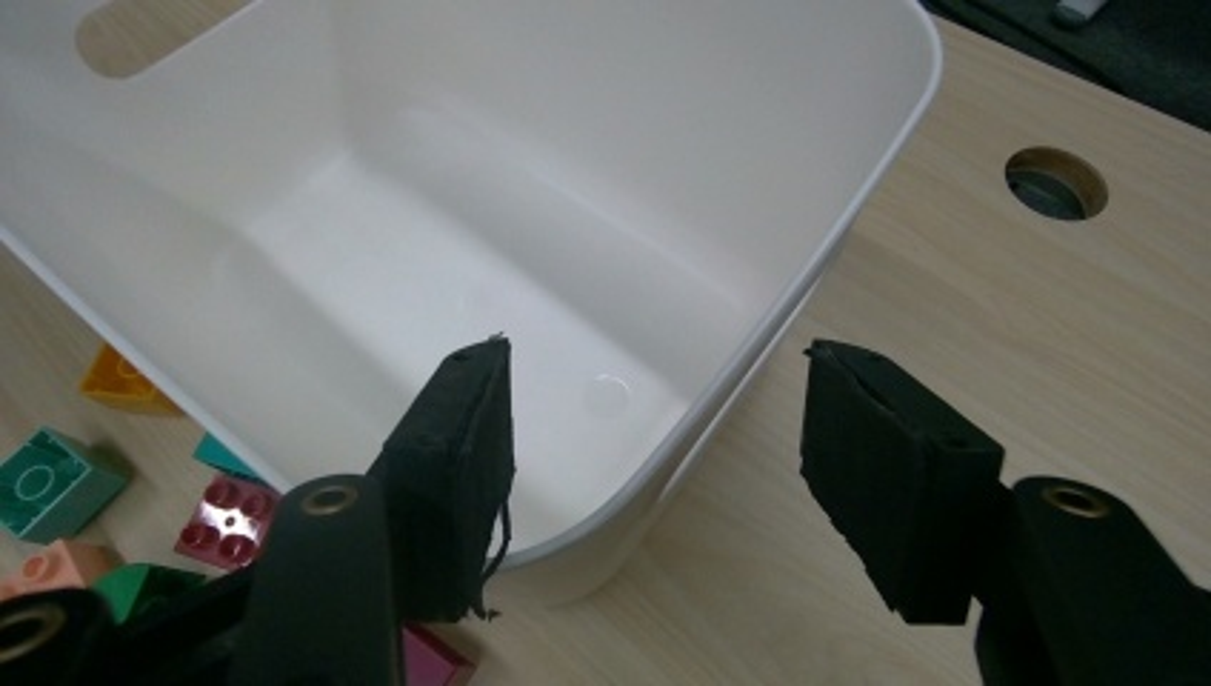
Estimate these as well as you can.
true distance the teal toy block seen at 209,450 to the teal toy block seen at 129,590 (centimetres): 5.0
